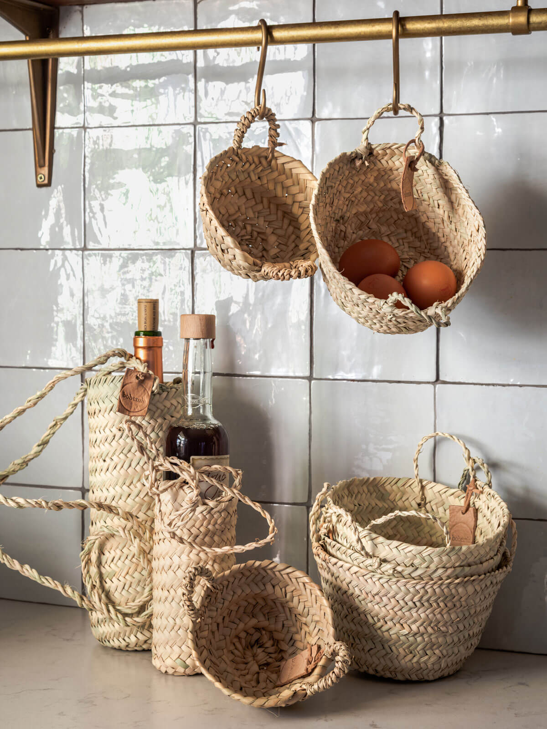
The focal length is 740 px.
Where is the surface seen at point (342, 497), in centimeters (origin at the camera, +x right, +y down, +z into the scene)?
(9, 17, 97)

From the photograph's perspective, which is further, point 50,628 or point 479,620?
point 50,628

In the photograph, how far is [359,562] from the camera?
84 centimetres

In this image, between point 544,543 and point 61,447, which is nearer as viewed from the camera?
point 544,543

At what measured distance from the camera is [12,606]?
115 centimetres

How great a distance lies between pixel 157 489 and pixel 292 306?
1.10 ft

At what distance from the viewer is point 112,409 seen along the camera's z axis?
0.96m

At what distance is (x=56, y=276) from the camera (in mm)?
1150

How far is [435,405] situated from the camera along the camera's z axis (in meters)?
1.01

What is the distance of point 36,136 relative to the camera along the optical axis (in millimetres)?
1126

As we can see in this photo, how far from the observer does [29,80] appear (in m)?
1.13

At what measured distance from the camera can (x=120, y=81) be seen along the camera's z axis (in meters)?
1.10

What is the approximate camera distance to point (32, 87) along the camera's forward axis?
1106 millimetres

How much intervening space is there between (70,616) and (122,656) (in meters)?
0.18

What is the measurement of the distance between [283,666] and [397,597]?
154 millimetres

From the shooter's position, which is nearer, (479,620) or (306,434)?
(479,620)

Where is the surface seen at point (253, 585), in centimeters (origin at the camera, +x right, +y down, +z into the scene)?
(-2, 26, 87)

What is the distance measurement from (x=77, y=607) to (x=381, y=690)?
1.68ft

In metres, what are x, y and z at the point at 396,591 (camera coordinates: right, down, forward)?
(0.14, 0.25, 0.82)

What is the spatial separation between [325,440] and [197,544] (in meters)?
0.26

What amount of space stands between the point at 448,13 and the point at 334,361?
486 millimetres
